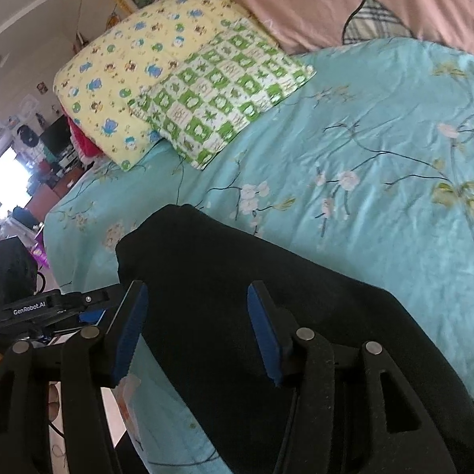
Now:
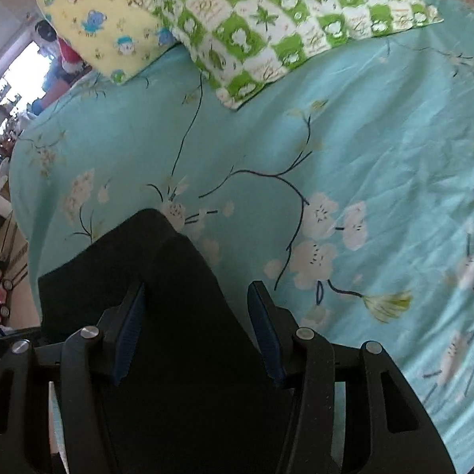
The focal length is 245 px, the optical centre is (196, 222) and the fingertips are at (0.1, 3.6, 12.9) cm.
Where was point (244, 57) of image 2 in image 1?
[203, 141]
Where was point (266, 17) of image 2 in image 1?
[210, 116]
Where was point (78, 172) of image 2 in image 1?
[110, 224]
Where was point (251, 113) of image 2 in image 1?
[211, 169]
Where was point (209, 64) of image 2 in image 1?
[184, 149]
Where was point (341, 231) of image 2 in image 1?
[258, 193]
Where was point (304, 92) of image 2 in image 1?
[235, 149]
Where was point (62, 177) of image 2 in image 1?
[95, 230]
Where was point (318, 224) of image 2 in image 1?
[247, 194]
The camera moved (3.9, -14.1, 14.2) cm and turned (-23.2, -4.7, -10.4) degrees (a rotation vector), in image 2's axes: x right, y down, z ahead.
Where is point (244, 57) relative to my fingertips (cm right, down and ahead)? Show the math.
In image 1: (203, 141)
Lens distortion: too large to triangulate
Estimated depth ≈ 19.5 cm
Right of the camera ≈ 4.6 cm
Down from the camera ≈ -16.0 cm
Offset = (right, down, depth) − fingertips = (4.6, -16.0, 19.5) − (0.1, 3.6, 12.9) = (4.5, -19.6, 6.6) cm
Is that point where the fingertips would close? no
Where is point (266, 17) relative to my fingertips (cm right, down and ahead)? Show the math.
In image 1: (210, 116)
Lens distortion: too large to triangulate
Estimated depth ≈ 16.6 cm
Right of the camera ≈ 6.7 cm
Down from the camera ≈ -19.8 cm
Offset = (right, down, depth) − fingertips = (6.7, -19.8, 16.6) − (0.1, 3.6, 12.9) = (6.6, -23.4, 3.7) cm
Is that point where the fingertips would close? no
